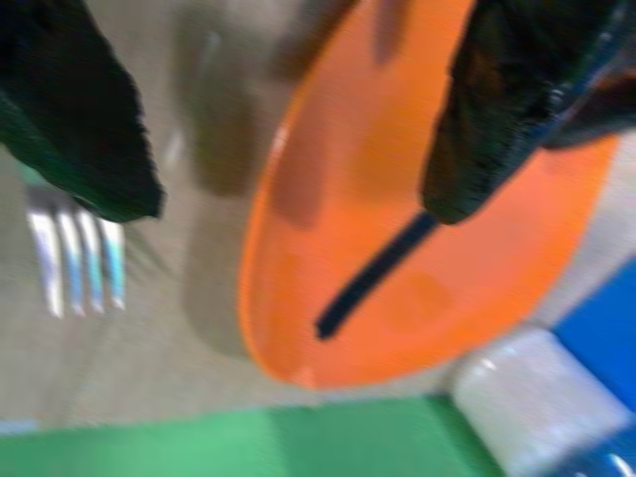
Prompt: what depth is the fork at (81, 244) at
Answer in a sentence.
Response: Looking through the camera, the fork at (81, 244) is about 13.5 cm away.

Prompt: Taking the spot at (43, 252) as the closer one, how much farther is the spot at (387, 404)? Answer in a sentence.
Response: With the spot at (43, 252) set to zero depth, the spot at (387, 404) sits at 20.4 cm.

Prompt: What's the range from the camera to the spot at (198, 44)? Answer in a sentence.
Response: The estimated depth of the spot at (198, 44) from the camera is 11.4 cm.

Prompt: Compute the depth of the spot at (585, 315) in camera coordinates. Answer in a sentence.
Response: The range from the camera to the spot at (585, 315) is 39.1 cm.

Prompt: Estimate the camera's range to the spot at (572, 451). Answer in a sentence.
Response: The estimated depth of the spot at (572, 451) from the camera is 29.4 cm.

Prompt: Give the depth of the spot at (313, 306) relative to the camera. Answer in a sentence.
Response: The spot at (313, 306) has a depth from the camera of 20.3 cm.

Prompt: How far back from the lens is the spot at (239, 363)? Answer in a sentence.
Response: The z-distance from the camera to the spot at (239, 363) is 21.5 cm.

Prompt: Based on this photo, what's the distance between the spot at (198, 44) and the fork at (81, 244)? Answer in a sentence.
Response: The estimated distance from the fork at (81, 244) to the spot at (198, 44) is 7.6 cm.

